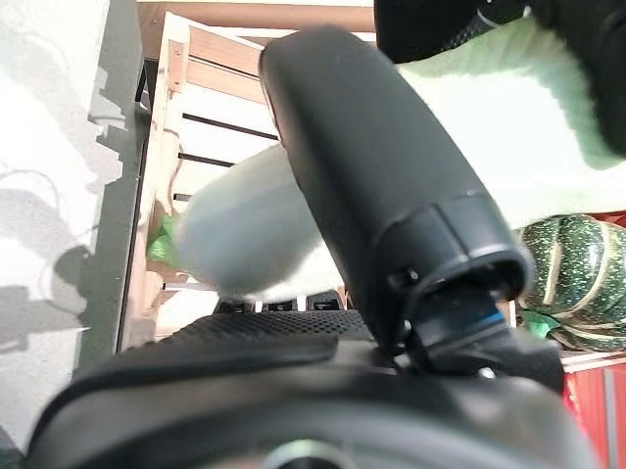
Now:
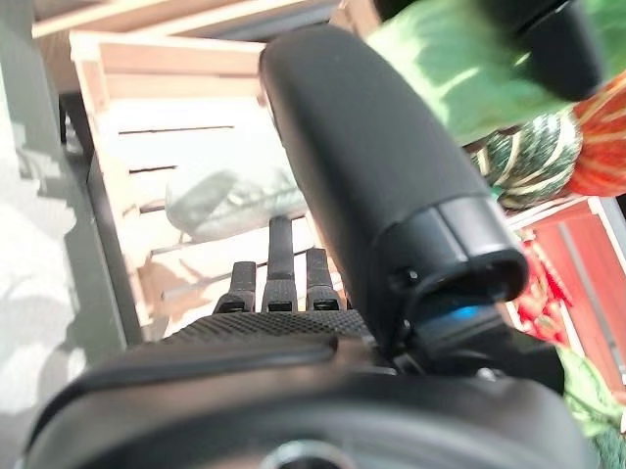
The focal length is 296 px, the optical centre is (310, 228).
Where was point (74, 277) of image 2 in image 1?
[100, 228]
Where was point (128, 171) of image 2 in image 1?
[178, 153]
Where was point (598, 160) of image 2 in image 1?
out of view
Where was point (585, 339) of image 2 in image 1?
out of view
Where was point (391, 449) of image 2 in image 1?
on the gripper
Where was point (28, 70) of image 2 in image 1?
[131, 21]
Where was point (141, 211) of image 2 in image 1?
[173, 198]
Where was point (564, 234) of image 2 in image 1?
[608, 384]
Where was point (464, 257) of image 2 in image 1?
on the gripper
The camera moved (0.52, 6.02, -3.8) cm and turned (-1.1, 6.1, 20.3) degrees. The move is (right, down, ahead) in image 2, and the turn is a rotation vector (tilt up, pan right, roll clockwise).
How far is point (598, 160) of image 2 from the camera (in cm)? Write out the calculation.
Match in image 1: out of view, so can't triangulate
Estimated depth ≈ 42.0 cm
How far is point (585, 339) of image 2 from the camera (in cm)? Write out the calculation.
Match in image 1: out of view, so can't triangulate
Estimated depth ≈ 57.3 cm
